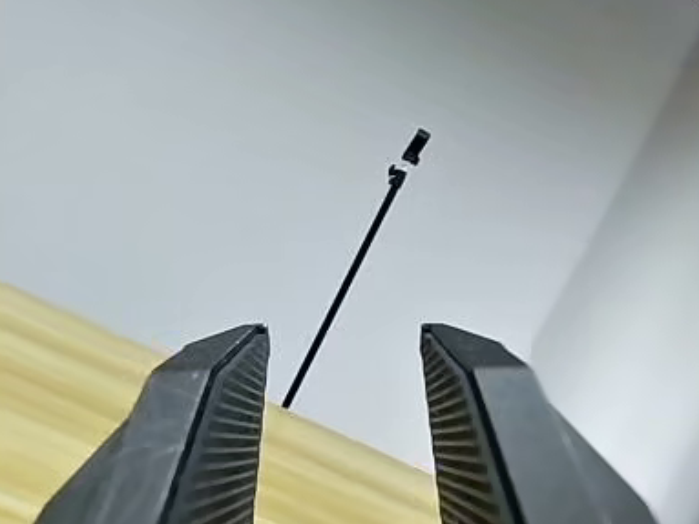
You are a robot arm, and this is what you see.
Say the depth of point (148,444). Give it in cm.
About 6.2 cm from the camera.
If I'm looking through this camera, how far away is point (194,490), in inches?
2.3 in from the camera.
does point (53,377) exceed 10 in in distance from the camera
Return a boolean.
True
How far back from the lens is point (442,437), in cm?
Depth: 7.9 cm.
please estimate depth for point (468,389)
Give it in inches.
The camera is 2.8 in from point (468,389).
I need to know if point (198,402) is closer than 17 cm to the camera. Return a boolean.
True
